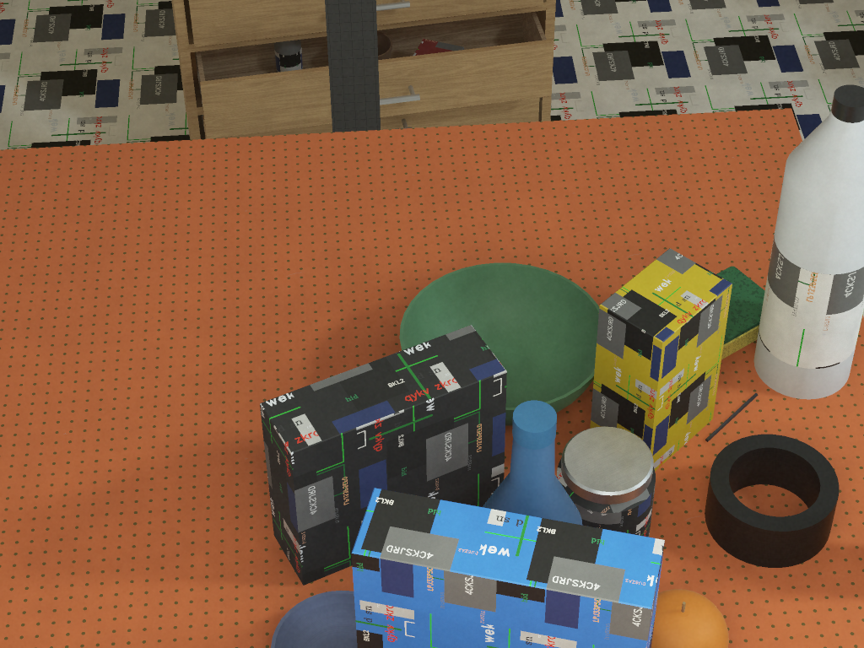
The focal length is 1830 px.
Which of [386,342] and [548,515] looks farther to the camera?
[386,342]

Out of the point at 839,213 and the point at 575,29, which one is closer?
the point at 839,213

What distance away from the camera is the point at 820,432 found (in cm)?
163.9

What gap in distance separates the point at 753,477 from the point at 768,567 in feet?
0.297

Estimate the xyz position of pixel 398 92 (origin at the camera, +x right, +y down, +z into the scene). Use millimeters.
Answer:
(-57, -398, 3155)

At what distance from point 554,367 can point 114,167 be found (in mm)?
537

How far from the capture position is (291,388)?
168.4 cm

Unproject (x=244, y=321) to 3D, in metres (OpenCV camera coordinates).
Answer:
(-0.179, -0.002, 1.747)

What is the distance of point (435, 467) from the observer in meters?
1.503

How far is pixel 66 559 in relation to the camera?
5.065 feet

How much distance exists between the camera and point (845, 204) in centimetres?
150.5

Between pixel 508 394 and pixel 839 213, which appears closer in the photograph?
pixel 839 213

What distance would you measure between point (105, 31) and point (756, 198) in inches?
81.52

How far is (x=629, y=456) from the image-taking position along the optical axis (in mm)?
1487

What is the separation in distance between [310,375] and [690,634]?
0.467 meters

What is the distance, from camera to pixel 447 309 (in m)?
1.703

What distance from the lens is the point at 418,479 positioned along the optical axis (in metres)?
1.503

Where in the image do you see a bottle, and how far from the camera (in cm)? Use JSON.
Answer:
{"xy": [817, 259], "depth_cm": 155.1}
